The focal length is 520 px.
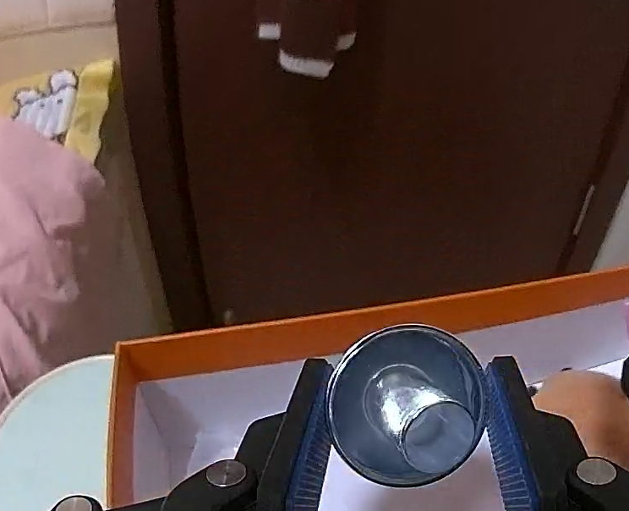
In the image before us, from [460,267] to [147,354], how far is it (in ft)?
2.60

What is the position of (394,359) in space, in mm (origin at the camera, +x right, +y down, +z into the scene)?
(16, 22, 108)

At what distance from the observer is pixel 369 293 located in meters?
0.91

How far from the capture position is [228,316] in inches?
36.12

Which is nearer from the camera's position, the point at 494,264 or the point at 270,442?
the point at 270,442

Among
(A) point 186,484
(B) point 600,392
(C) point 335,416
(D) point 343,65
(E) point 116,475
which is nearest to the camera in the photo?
(A) point 186,484

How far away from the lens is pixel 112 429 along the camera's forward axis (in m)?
0.13

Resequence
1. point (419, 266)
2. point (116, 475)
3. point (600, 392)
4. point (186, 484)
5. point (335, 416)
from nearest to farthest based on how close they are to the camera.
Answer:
1. point (186, 484)
2. point (335, 416)
3. point (116, 475)
4. point (600, 392)
5. point (419, 266)

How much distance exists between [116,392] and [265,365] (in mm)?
51

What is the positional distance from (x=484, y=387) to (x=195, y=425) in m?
0.12

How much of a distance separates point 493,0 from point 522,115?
188 millimetres

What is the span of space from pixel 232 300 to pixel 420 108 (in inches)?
17.76

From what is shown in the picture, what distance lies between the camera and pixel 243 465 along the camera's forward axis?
81mm

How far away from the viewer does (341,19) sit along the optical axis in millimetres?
534

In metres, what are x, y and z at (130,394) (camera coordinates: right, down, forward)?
(-0.060, 0.044, 0.155)

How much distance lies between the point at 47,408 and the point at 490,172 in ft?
2.31

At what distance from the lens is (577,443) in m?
0.08

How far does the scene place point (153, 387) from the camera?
0.17 meters

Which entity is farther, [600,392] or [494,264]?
[494,264]

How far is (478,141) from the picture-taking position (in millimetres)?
722

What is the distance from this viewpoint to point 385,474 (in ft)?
0.32

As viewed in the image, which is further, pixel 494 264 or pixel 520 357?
pixel 494 264

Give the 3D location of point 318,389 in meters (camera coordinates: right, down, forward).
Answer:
(0.000, 0.027, 0.103)
